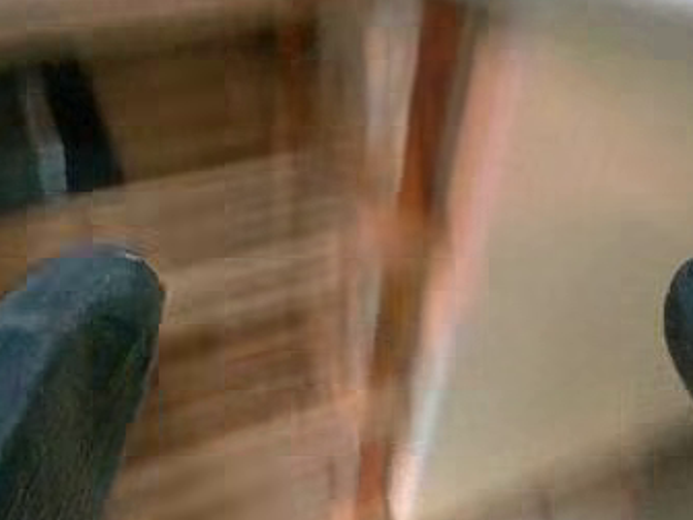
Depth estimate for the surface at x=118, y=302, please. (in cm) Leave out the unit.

8.9

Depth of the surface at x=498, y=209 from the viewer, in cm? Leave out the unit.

49.6

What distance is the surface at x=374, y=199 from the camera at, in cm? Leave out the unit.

53.1

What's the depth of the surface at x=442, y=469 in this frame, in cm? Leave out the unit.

78.8

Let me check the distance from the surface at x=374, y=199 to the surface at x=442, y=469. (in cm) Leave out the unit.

35.6

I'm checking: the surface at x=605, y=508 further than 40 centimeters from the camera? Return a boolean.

true

